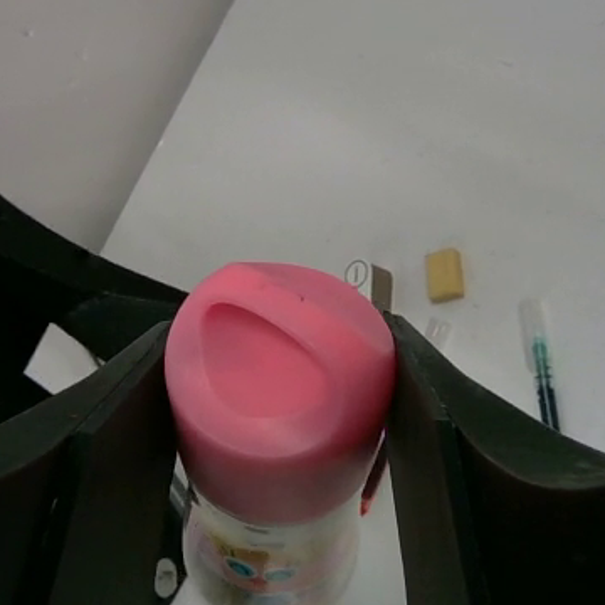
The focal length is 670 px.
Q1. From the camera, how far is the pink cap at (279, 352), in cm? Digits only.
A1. 12

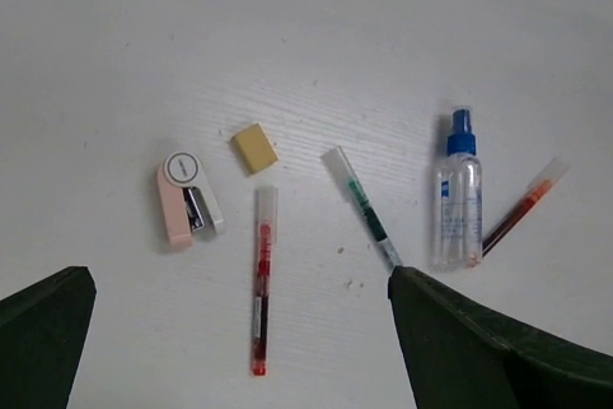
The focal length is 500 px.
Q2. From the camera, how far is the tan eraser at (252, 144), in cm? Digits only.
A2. 37

